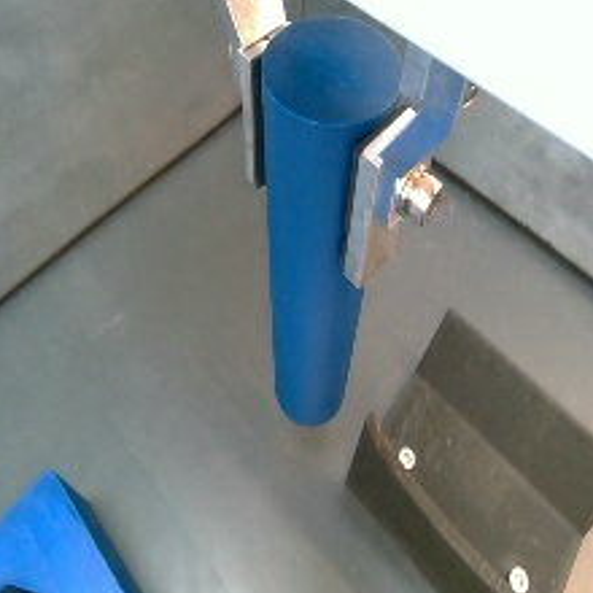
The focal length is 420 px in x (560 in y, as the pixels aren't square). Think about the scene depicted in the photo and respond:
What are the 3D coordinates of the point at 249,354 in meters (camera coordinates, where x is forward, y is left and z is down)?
(0.304, 0.034, 0.031)

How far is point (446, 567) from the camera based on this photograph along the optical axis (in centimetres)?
21.7

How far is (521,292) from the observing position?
1.102ft

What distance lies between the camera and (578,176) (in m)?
0.334

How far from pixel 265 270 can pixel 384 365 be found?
107mm

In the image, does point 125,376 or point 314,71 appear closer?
point 314,71

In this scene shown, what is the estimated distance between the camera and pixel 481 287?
0.337 m

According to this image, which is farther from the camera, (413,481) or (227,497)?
(227,497)

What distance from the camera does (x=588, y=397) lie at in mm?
298

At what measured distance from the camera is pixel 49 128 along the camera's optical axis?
1.052ft

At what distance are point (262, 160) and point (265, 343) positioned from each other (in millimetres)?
166

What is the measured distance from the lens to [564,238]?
340 mm

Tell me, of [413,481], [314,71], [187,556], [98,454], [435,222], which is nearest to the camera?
[314,71]

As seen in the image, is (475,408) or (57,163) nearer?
(475,408)

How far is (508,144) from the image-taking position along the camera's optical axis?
35.6cm

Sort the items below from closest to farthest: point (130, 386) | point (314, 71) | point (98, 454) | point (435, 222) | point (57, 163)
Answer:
1. point (314, 71)
2. point (98, 454)
3. point (130, 386)
4. point (57, 163)
5. point (435, 222)

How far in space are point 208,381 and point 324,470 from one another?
91 millimetres

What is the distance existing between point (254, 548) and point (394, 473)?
96mm

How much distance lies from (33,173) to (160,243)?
10.1 centimetres

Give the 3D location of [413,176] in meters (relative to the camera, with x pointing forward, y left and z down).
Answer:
(0.115, -0.032, -0.024)

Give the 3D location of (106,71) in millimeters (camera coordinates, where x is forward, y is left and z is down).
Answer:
(341, 156, -139)

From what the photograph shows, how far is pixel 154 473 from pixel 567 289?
32.6 centimetres

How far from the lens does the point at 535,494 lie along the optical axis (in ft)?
0.855
